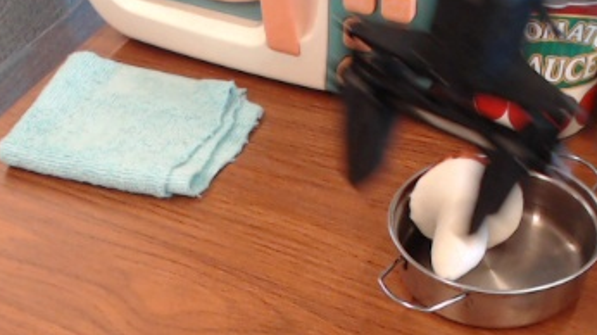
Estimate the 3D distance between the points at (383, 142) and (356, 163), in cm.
1.8
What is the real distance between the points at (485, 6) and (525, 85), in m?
0.038
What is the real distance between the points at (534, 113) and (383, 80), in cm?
6.2
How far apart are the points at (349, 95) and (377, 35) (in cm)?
2.6
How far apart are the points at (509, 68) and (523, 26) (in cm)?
1.8
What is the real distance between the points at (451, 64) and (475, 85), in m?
0.012
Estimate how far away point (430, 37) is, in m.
0.386
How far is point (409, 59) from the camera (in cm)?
39.7
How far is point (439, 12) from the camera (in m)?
0.379
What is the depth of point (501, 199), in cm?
40.4
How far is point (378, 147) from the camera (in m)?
0.444
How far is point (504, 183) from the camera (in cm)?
39.9
